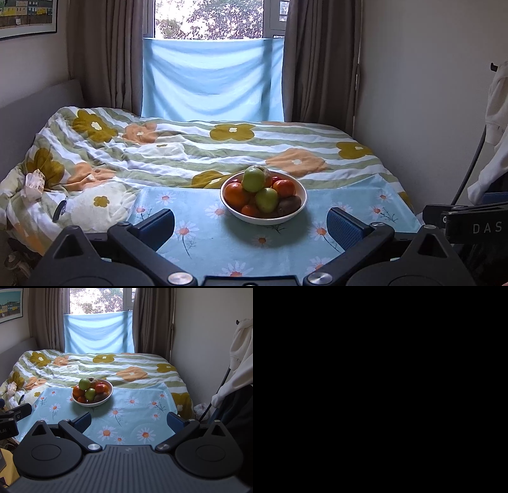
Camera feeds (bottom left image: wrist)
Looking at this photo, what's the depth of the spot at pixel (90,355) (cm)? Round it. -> 141
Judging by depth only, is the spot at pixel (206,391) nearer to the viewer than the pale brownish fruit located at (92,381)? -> No
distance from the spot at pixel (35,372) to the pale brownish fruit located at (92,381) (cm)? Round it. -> 101
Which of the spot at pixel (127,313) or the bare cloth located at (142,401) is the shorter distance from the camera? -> bare cloth located at (142,401)
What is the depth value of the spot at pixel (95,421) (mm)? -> 419
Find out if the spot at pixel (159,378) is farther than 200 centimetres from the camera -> No
